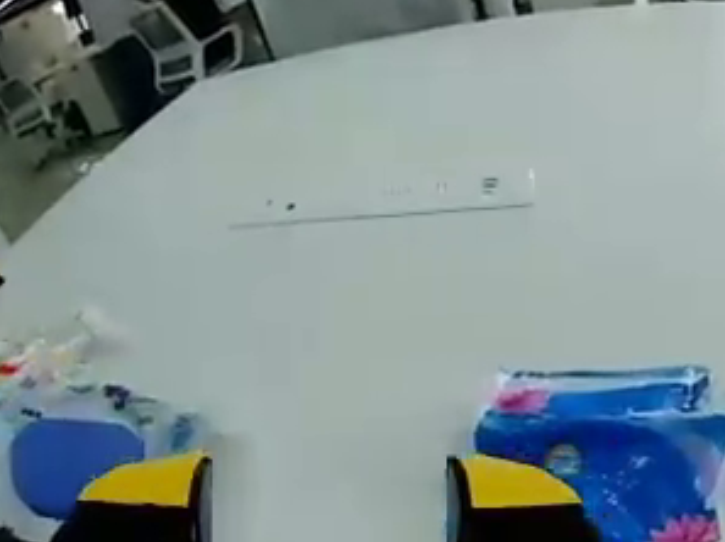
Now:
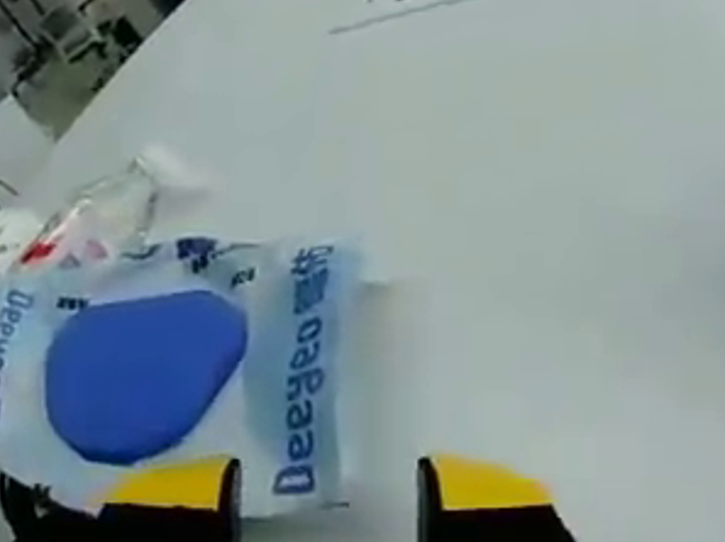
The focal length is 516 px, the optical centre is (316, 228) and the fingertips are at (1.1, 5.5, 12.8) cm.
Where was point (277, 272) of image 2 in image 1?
[165, 423]
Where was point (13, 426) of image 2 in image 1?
out of view
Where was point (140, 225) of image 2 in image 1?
[78, 362]
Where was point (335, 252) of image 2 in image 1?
[197, 419]
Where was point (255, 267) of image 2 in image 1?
[153, 416]
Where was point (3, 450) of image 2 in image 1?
out of view
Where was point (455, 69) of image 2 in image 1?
[307, 288]
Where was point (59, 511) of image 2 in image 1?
out of view
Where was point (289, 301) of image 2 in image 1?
[169, 444]
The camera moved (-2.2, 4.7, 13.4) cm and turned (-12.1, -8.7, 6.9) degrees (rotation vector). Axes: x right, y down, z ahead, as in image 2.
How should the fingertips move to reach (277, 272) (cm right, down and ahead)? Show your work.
In image 1: (165, 423)
Lens distortion: too large to triangulate
Depth: about 19.5 cm
Right of the camera = (x - centre x) * depth / focal length = (277 - 316) * 19.5 / 516 = -1.5 cm
Down from the camera = (y - centre y) * depth / focal length = (272 - 228) * 19.5 / 516 = 1.7 cm
Offset = (right, down, depth) - fingertips = (-1.5, 1.7, 19.5) - (1.1, 5.5, 12.8) = (-2.6, -3.8, 6.7) cm
Would closing now pinch that exact spot? no
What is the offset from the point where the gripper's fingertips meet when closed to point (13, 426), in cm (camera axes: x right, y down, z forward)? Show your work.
In image 1: out of view, so can't triangulate
Depth: about 20.7 cm
Right of the camera: about -14.9 cm
Down from the camera: about 9.7 cm
Offset = (right, down, depth) - fingertips = (-14.9, 9.7, 20.7) - (1.1, 5.5, 12.8) = (-16.0, 4.2, 7.9) cm
Would closing now pinch that exact spot? no
